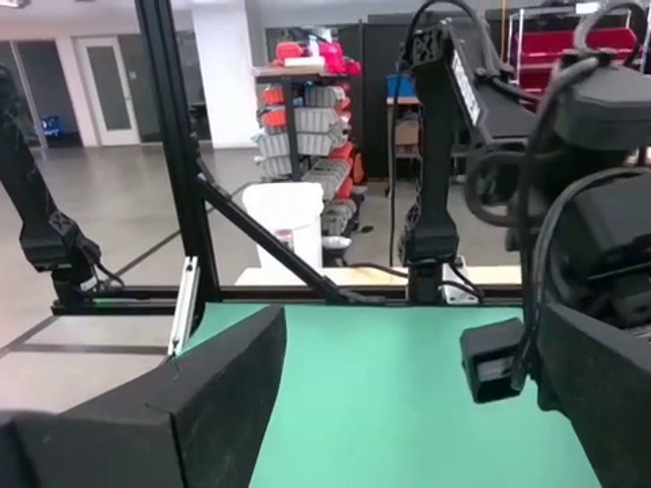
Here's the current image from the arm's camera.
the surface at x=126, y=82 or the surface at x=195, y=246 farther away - The surface at x=126, y=82.
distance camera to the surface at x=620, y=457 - 7.2 centimetres.
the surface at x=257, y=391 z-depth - 8.8 centimetres.
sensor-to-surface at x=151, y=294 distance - 80.1 centimetres.
